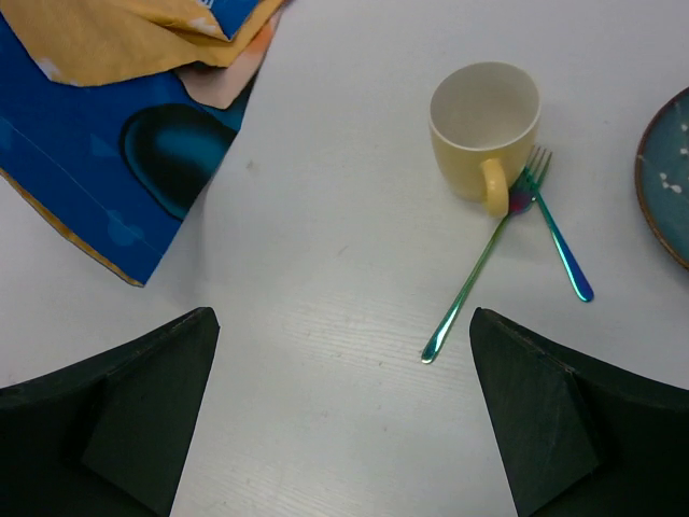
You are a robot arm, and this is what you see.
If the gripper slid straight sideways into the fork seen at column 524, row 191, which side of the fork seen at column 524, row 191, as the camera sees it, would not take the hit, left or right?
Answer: Right
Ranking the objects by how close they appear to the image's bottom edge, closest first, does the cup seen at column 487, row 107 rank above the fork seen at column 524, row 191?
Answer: No
